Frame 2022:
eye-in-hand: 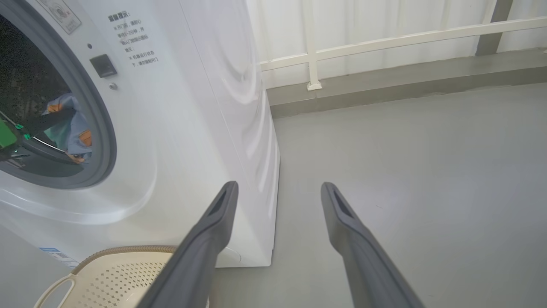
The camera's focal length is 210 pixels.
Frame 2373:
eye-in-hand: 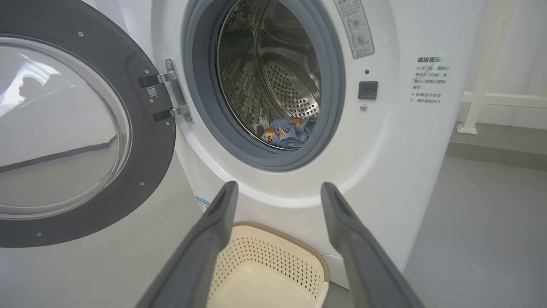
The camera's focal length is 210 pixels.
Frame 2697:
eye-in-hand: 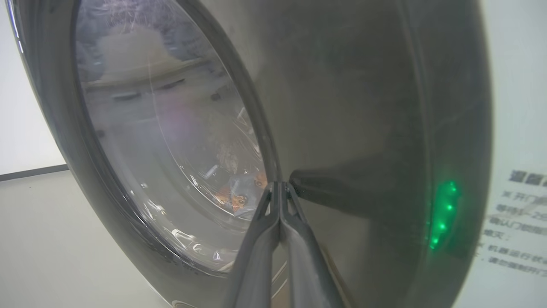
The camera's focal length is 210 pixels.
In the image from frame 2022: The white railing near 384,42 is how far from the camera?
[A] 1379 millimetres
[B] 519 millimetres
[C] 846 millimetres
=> [C]
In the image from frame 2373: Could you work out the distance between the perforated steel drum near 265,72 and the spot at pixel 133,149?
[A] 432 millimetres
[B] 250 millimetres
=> [A]
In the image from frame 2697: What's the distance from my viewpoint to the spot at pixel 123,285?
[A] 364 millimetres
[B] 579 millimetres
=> [B]
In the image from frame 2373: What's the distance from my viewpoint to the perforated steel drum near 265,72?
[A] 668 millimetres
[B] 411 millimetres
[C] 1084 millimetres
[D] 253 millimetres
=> [A]
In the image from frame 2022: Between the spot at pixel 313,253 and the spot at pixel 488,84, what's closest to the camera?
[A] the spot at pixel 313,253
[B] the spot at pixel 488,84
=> [A]
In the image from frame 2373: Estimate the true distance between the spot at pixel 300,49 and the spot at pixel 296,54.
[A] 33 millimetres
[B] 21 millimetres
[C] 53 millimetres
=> [B]
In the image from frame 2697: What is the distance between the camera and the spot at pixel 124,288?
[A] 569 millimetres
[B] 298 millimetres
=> [A]
